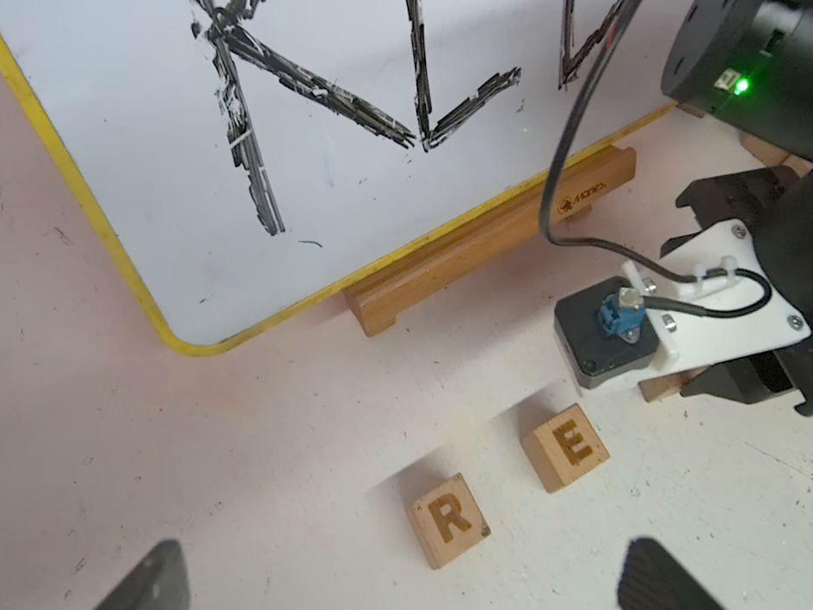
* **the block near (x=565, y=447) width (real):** 3.7 cm.
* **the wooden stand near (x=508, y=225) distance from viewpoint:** 34.2 cm.
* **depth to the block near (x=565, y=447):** 31.1 cm.
